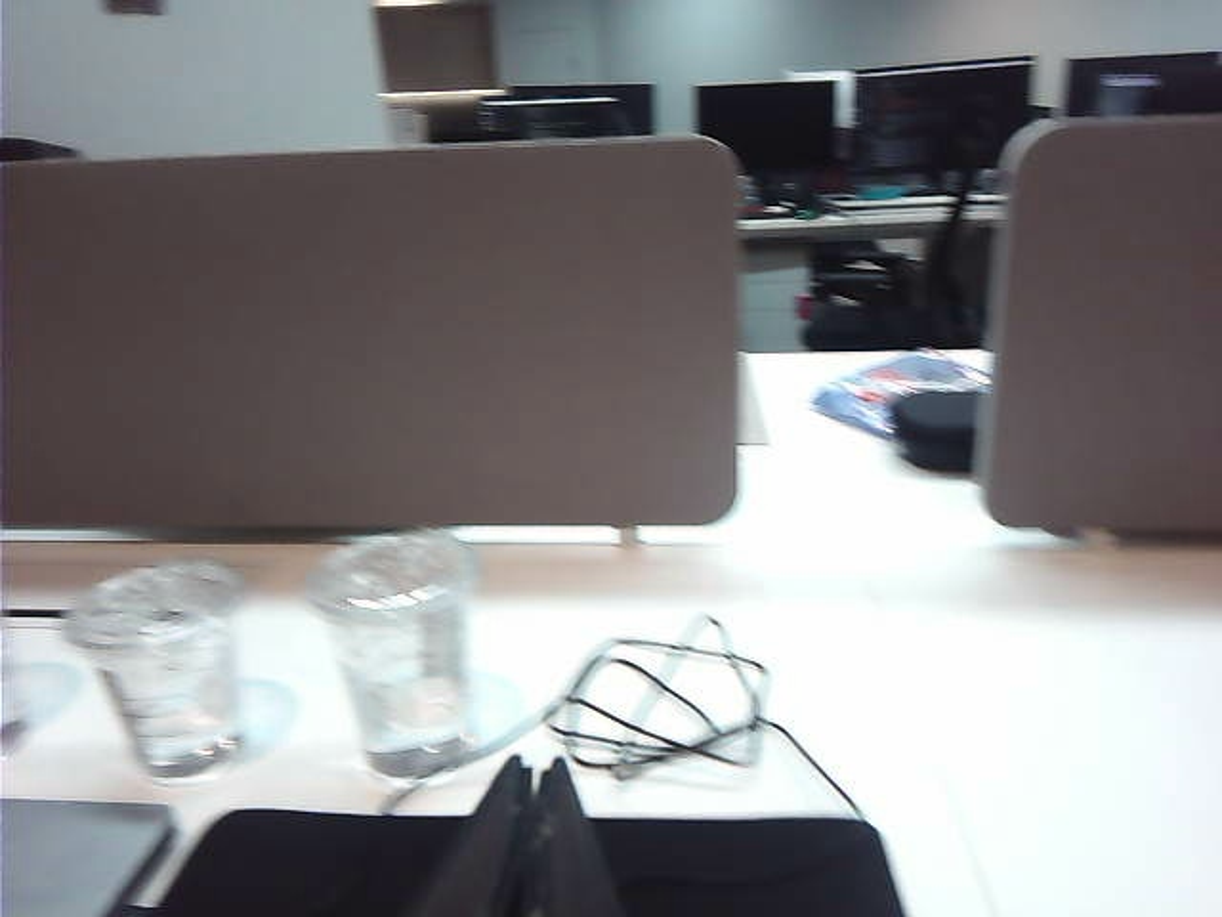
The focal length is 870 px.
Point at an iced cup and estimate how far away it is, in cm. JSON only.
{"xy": [398, 652], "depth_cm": 47.3}
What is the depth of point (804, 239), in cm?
381.7
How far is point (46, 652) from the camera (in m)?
0.656
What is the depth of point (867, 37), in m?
4.182
